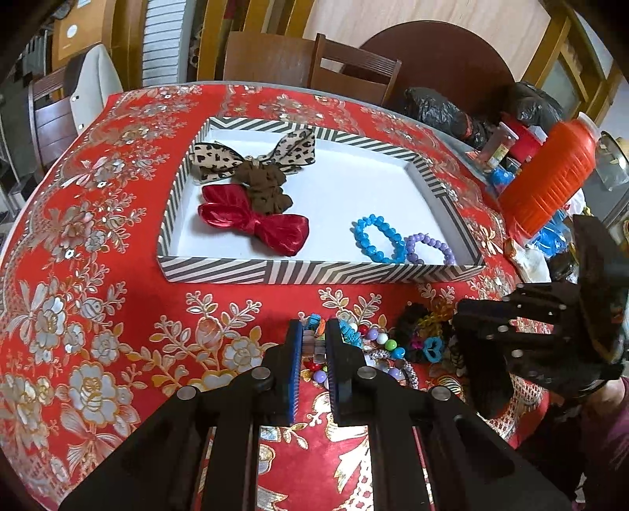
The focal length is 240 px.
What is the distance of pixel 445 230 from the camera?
30.3 centimetres

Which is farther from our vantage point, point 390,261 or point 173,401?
point 390,261

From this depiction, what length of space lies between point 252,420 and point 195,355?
0.110 m

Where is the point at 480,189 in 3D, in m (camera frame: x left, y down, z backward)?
(-0.386, -0.174, -0.447)

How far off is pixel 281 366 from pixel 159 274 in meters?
0.146

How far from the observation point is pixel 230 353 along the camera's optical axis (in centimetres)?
15.5

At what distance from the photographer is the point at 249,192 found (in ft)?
0.712

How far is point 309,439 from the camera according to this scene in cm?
13.5

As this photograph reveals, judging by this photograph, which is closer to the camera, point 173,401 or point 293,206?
point 173,401

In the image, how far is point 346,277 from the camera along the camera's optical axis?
198mm

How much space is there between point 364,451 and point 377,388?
0.119 meters

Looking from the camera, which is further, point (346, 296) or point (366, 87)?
point (366, 87)

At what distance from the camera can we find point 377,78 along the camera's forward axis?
823mm

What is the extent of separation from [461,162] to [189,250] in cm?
64.1

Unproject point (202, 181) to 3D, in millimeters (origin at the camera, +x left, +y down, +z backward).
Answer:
(121, -89, -228)

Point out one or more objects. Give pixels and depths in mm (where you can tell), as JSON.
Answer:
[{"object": "orange bottle", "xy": [550, 185]}, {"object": "brown scrunchie", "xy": [263, 189], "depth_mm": 217}, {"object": "multicoloured bead bracelet", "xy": [315, 346]}, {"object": "red bow", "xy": [256, 224], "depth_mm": 195}, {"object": "red floral cloth", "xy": [98, 315]}, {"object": "leopard bow", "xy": [220, 159], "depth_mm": 218}]

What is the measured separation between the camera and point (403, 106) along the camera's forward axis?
78.1cm

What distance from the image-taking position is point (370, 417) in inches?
2.60
